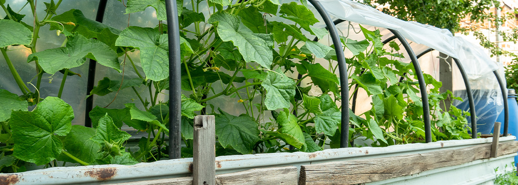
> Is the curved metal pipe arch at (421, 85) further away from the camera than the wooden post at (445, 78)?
Nope.
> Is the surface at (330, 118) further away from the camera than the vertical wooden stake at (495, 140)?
Nope.
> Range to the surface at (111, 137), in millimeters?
1441 millimeters.
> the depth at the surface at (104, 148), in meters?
1.452 meters.
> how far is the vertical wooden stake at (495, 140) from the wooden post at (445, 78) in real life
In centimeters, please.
144.9 centimeters.
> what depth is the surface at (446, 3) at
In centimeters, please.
489.8 centimeters.
